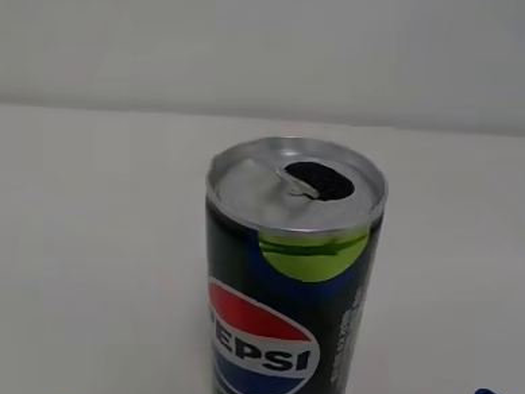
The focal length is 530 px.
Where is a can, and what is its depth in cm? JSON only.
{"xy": [294, 294], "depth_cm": 14.5}
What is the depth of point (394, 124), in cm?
42.8
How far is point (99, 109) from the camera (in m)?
0.43
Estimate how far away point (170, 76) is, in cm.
41.2
